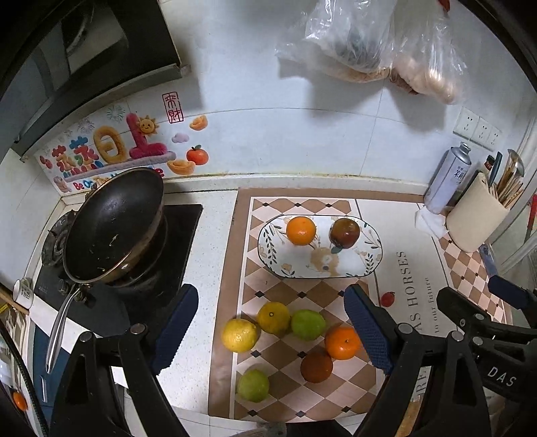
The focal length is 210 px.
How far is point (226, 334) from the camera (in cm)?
30.5
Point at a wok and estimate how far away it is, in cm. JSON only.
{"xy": [114, 222], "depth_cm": 43.4}
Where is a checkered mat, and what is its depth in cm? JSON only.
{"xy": [339, 205], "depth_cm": 53.3}
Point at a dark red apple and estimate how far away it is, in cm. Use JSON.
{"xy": [345, 233], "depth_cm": 41.0}
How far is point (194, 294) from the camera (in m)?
0.106
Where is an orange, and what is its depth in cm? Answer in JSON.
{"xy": [301, 230], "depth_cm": 42.1}
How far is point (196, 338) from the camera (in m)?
0.343
